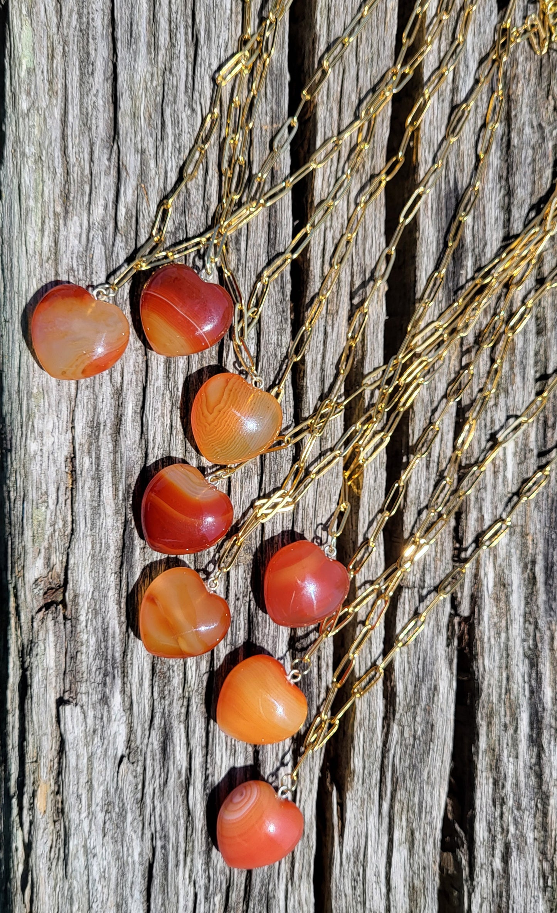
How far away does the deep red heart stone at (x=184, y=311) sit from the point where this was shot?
Close to 14.8 cm.
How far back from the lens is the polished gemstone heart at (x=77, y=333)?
That's 14.1 cm.
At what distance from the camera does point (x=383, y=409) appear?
17.0 cm.
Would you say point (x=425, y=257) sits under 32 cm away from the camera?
yes
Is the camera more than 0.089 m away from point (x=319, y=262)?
yes
